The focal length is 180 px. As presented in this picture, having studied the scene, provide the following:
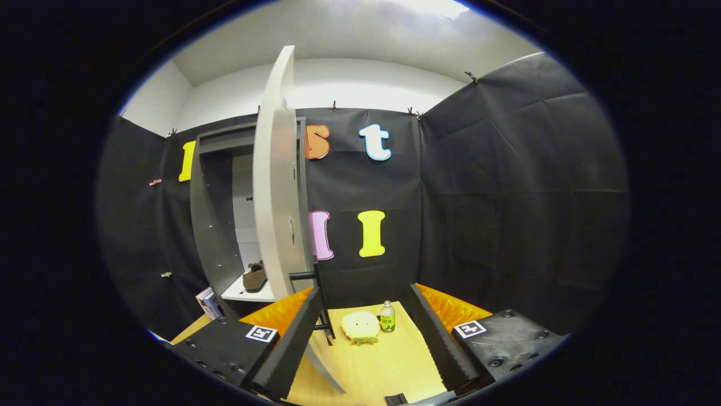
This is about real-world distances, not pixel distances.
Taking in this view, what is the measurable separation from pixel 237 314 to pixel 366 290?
76.6 centimetres

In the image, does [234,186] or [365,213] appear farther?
[365,213]

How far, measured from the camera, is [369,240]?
3.431 ft

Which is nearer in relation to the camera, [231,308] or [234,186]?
[231,308]

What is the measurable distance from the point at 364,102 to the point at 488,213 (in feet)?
3.59

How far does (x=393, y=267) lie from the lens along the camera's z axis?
1080mm

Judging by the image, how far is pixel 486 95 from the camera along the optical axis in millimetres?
534

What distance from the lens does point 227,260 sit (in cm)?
58.5

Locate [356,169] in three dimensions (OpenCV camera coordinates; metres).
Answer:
(-0.050, -0.264, 1.017)

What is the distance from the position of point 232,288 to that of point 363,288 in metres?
0.76

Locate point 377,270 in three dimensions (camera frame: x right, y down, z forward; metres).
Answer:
(0.072, 0.418, 1.058)

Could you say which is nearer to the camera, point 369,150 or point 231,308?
point 231,308

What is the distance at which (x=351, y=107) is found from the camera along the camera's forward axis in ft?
3.43

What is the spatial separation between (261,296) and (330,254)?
21.06 inches

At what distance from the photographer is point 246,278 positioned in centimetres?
50.2

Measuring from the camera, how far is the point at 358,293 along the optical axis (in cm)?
103.4

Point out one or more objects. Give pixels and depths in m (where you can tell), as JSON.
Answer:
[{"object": "grey shoe cabinet", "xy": [211, 225], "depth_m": 0.505}, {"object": "white shelf", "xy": [240, 294], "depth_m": 0.469}, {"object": "black door handle", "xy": [321, 301]}, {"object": "small green-labelled bottle", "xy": [386, 317], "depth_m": 0.623}, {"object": "wooden table", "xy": [388, 366]}, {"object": "box", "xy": [209, 303]}]

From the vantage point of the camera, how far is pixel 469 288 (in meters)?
0.73
